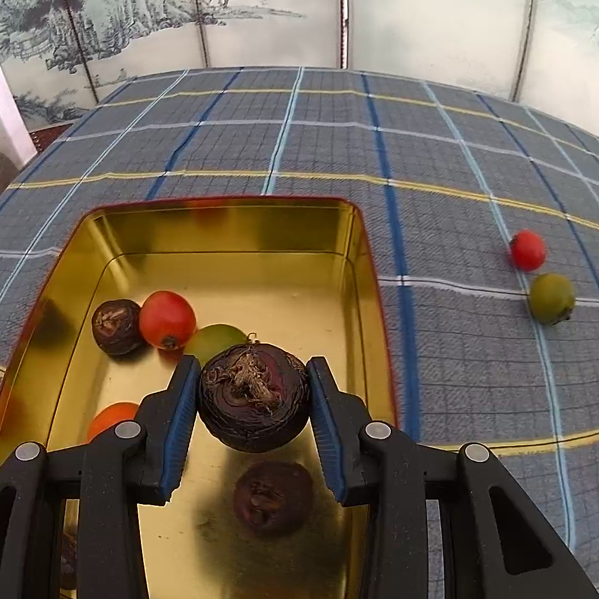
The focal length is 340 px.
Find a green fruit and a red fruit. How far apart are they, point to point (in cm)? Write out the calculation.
Green fruit: pixel (214, 340), depth ≈ 15.7 cm
Red fruit: pixel (167, 322), depth ≈ 17.5 cm
Offset in the image plane ≈ 2.7 cm
Depth offset = 17.5 − 15.7 = 1.8 cm
Distance = √(offset in the image plane² + depth offset²) = √(2.7² + 1.8²) = 3.2 cm
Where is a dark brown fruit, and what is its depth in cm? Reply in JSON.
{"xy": [253, 394], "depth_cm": 9.8}
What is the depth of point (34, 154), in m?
1.417
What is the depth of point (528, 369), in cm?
15.5
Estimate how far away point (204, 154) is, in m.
0.328
